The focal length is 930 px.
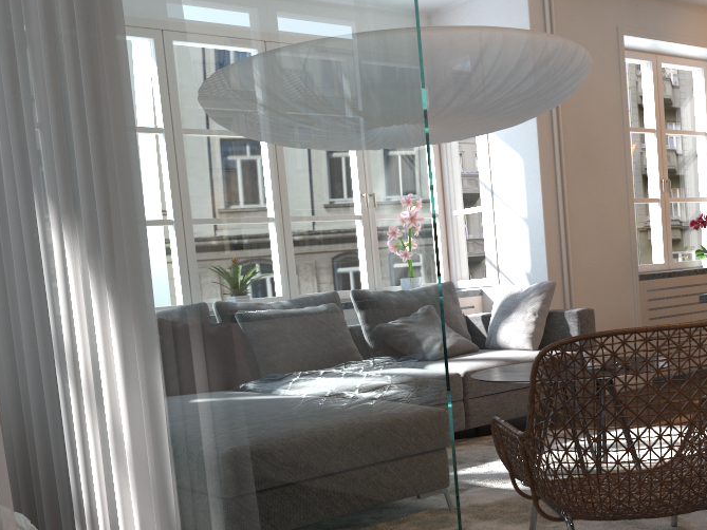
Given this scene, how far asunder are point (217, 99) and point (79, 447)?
130cm

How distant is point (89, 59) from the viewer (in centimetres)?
272

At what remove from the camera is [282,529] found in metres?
2.26

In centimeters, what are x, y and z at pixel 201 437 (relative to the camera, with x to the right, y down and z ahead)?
(-42, 48, 259)

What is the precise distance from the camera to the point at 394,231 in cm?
185

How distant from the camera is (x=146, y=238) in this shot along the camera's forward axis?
2.59 m

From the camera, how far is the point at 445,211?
690 centimetres

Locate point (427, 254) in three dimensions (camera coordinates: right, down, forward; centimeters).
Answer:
(14, -2, 177)

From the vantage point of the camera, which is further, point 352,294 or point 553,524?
point 553,524

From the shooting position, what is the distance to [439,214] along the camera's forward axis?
685 centimetres

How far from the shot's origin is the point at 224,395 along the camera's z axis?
8.07 feet

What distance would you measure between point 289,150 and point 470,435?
11.2 feet

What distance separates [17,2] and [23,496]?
5.75ft

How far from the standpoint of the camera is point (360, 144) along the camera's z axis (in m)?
1.92

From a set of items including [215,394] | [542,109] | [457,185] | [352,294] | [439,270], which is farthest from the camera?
[457,185]

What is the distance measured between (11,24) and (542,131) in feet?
12.3

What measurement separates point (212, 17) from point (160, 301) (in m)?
0.82

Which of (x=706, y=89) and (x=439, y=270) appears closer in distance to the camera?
(x=439, y=270)

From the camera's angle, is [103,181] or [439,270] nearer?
[439,270]

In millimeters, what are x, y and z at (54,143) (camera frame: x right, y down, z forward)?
(-904, -363, 2952)

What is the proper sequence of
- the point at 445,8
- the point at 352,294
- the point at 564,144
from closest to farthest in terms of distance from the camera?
the point at 352,294
the point at 564,144
the point at 445,8

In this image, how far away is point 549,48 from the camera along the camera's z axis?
3108 millimetres

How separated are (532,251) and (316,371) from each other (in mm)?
4319
